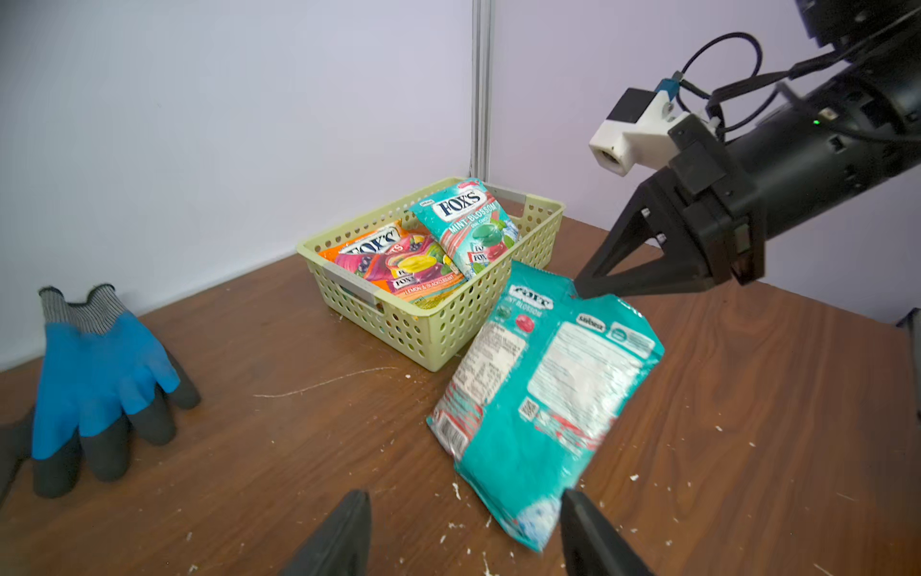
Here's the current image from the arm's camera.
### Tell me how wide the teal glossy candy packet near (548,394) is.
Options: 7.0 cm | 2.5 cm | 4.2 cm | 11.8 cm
11.8 cm

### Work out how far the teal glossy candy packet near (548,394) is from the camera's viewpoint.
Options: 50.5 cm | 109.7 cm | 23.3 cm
23.3 cm

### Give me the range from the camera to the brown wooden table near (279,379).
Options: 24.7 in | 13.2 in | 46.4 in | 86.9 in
13.2 in

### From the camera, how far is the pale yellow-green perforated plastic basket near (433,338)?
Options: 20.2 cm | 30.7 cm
30.7 cm

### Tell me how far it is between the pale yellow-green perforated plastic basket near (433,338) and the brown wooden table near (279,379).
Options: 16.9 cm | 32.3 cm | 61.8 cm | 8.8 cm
16.9 cm

